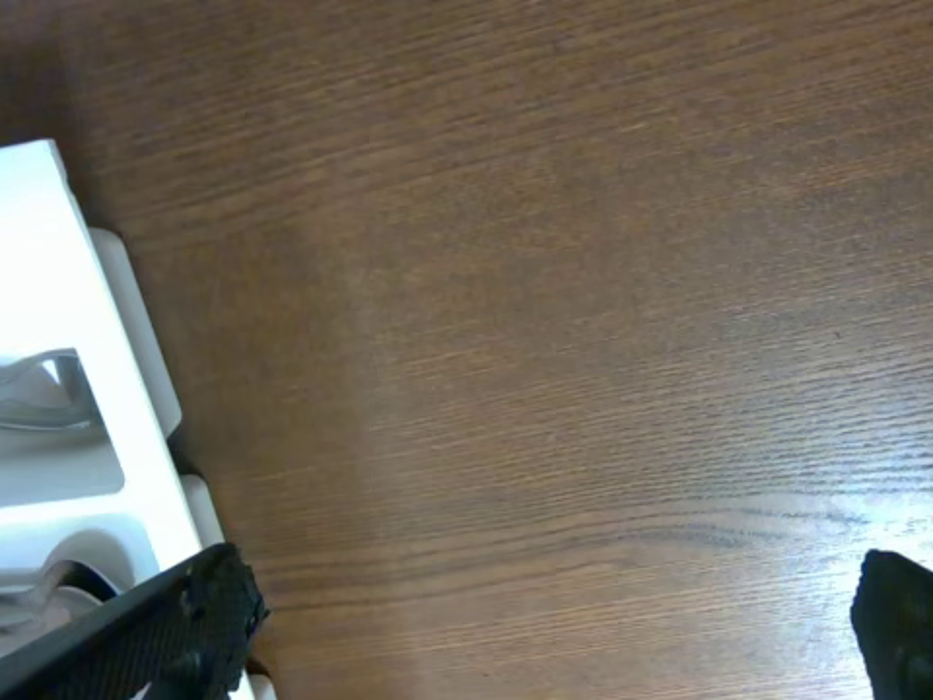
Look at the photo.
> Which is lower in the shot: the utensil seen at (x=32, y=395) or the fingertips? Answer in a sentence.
The fingertips are lower in the shot.
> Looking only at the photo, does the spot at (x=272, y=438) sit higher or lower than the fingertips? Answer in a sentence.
The spot at (x=272, y=438) is higher in the photo.
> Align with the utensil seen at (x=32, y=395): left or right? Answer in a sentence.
To center on the utensil seen at (x=32, y=395), the arm must translate left.
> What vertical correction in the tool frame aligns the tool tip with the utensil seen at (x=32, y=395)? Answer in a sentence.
In the gripper frame, the vertical correction needed to align with the utensil seen at (x=32, y=395) is 5.4 cm down.
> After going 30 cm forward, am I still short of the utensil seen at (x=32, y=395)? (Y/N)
N
